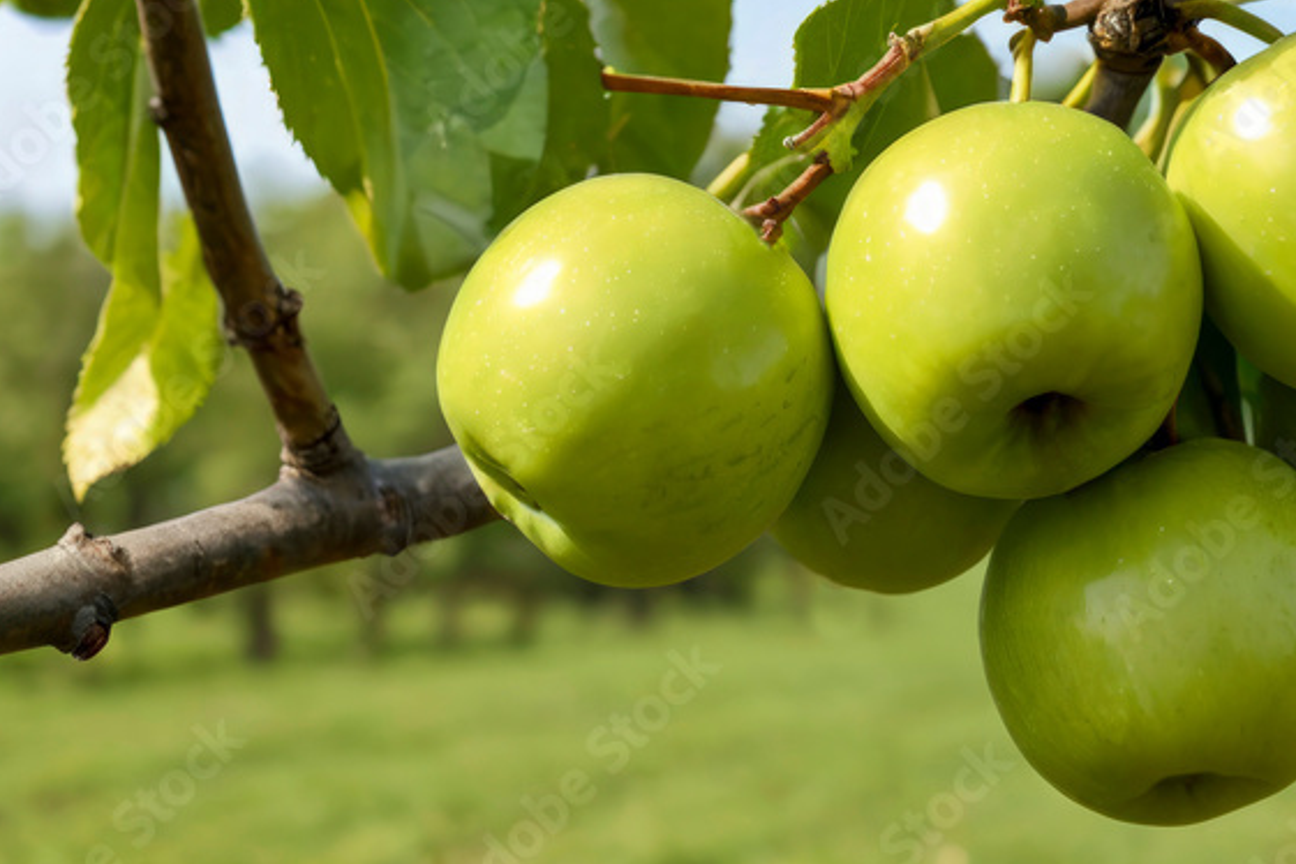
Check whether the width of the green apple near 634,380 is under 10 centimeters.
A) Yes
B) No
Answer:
A
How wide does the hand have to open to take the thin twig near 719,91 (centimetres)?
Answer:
0.3 centimeters
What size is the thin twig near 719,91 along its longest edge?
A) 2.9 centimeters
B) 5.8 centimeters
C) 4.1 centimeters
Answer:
C
